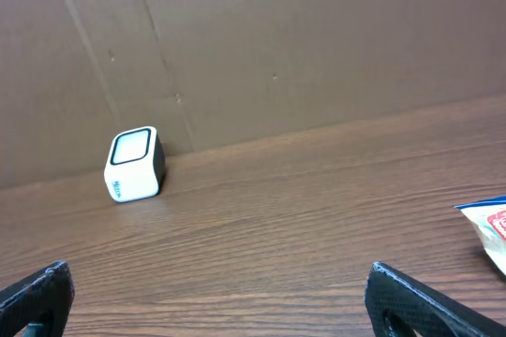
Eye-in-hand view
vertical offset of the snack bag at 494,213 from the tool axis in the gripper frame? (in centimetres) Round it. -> down: 6
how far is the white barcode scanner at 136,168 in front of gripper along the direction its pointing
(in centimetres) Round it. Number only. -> 38
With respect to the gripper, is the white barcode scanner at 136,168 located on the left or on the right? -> left
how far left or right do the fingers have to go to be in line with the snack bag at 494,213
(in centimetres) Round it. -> right: 22
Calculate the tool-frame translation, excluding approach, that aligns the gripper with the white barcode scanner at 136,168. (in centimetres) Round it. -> left: 14; down: 14
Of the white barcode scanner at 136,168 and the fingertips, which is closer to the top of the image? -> the white barcode scanner at 136,168
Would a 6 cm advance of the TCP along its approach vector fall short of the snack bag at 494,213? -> yes
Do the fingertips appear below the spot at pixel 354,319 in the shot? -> no
